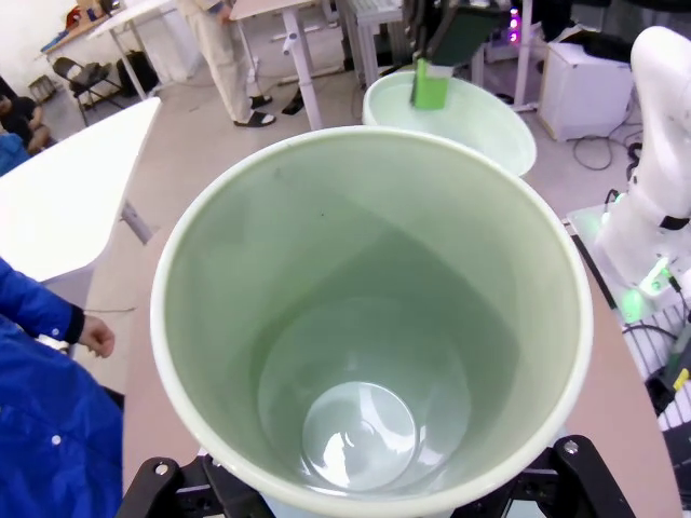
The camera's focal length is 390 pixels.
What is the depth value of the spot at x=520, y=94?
I'd estimate 200.9 cm.

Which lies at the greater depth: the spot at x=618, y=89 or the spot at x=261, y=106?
The spot at x=261, y=106.

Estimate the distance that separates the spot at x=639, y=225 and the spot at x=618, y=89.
I get 170.6 cm.

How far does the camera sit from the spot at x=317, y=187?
11.8 cm from the camera.

